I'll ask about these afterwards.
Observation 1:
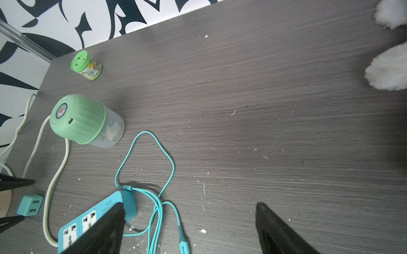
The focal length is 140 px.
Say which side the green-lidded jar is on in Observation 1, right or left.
left
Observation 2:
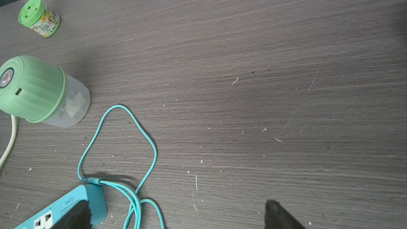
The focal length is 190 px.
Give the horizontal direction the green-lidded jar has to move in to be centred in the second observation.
right
